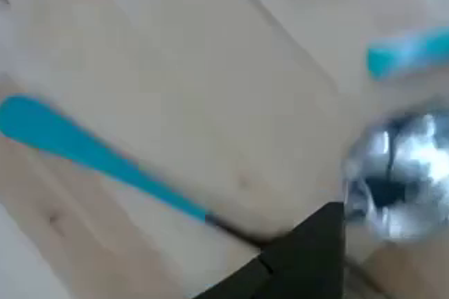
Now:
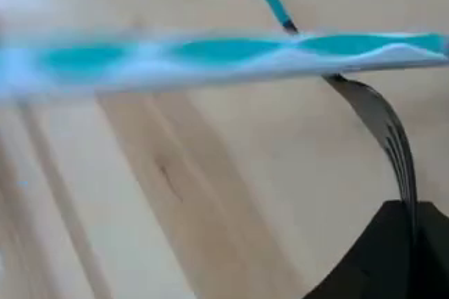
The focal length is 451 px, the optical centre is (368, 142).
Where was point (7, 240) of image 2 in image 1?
out of view
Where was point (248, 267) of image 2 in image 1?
out of view
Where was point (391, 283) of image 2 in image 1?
on the gripper
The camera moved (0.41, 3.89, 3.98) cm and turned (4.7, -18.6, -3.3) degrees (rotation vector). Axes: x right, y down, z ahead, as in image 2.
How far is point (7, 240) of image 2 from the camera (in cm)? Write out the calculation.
Same point in image 1: out of view, so can't triangulate
Depth ≈ 20.8 cm
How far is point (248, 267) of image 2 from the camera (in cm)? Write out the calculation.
Same point in image 1: out of view, so can't triangulate
Depth ≈ 14.7 cm
